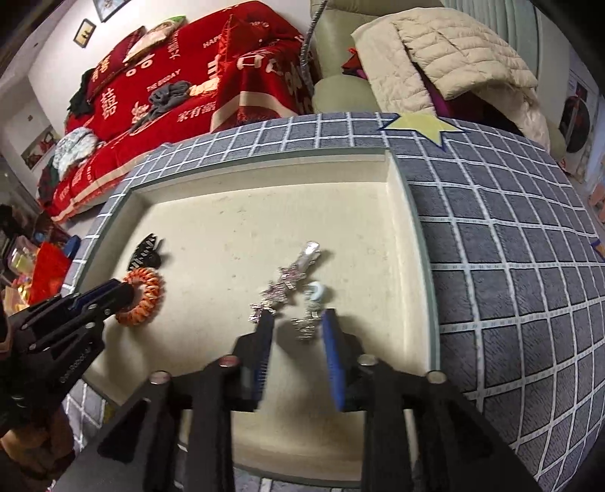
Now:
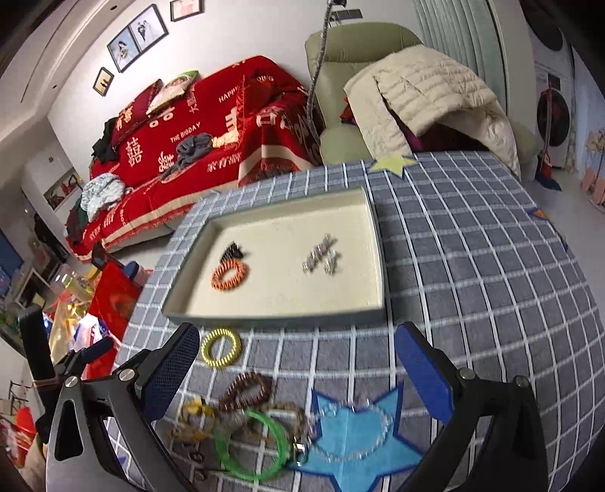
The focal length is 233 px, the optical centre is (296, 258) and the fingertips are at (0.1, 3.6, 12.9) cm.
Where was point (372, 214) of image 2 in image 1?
[408, 204]
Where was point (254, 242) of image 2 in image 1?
[188, 234]
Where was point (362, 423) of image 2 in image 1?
out of view
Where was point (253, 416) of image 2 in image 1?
out of view
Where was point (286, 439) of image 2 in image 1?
out of view
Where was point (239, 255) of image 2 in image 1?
[154, 261]
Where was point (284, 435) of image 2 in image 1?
out of view
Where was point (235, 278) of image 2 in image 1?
[138, 308]
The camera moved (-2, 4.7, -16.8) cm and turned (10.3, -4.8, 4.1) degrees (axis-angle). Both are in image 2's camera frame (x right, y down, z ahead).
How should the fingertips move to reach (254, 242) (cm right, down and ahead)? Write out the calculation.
Same point in image 1: (188, 234)
Lens distortion: too large to triangulate
Estimated depth ≈ 37.7 cm
Right of the camera = (x − centre x) × depth / focal length = (254 − 296) × 37.7 / 233 = -6.8 cm
Down from the camera = (y − centre y) × depth / focal length = (242 − 258) × 37.7 / 233 = -2.6 cm
From the fingertips = (right, down, depth) − fingertips = (-6.8, -2.6, 37.7) − (0.1, 3.6, 12.9) = (-6.9, -6.2, 24.8) cm
If I closed now, would that point be between the fingertips? no
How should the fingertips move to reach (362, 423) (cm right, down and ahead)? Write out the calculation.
Same point in image 1: out of view, so can't triangulate
Estimated depth ≈ 16.3 cm
Right of the camera ≈ 5.9 cm
Down from the camera ≈ 14.6 cm
From the fingertips = (right, down, depth) − fingertips = (5.9, 14.6, 16.3) − (0.1, 3.6, 12.9) = (5.8, 11.0, 3.4) cm
If I closed now, would that point be between the fingertips? no
